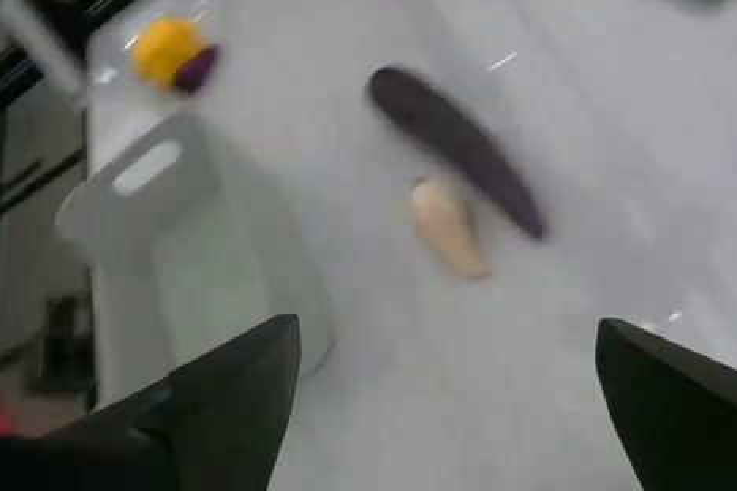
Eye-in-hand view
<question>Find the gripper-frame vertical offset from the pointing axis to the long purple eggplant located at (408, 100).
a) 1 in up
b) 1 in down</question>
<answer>a</answer>
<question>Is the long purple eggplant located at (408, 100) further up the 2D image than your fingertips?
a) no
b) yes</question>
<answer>b</answer>
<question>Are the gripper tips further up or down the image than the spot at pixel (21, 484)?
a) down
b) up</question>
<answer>b</answer>
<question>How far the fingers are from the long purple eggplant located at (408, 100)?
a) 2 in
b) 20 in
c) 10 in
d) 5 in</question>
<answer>c</answer>
